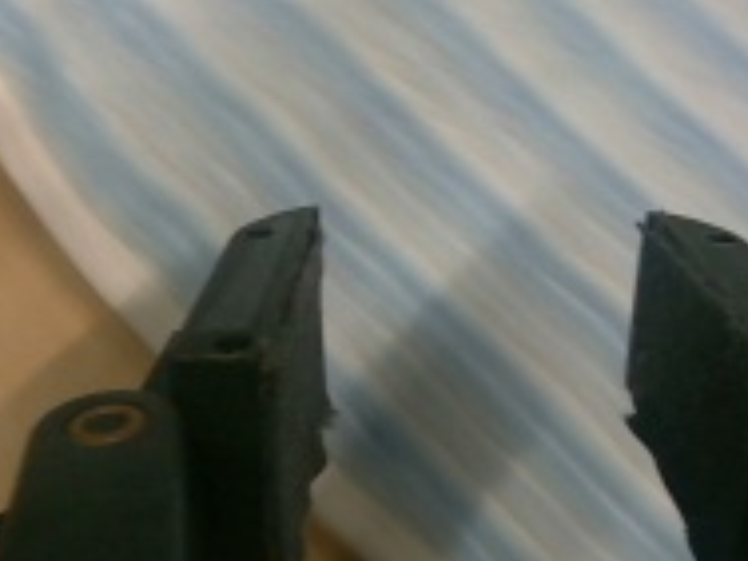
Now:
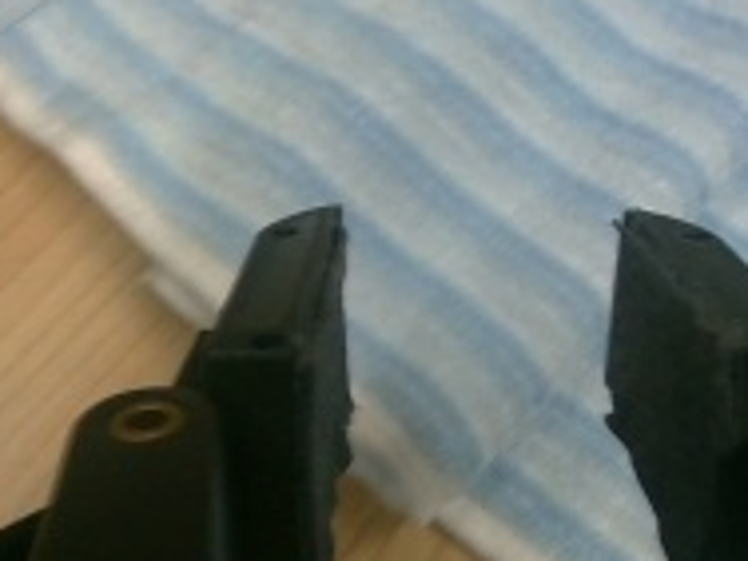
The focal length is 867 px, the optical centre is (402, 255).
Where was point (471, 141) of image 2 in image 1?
out of view
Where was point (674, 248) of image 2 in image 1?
on the gripper
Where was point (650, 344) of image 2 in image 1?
on the gripper
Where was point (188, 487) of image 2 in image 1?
on the gripper
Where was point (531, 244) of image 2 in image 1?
out of view
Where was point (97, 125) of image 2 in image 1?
hidden
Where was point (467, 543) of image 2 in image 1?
out of view
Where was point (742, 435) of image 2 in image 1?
on the gripper
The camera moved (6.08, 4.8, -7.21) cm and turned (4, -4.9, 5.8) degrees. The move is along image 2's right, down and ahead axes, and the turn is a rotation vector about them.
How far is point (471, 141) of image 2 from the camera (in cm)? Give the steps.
Same point in image 1: out of view, so can't triangulate
Depth: about 20.0 cm
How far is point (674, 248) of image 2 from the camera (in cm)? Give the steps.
Same point in image 1: it moves with the camera, so can't triangulate
Depth: about 9.2 cm
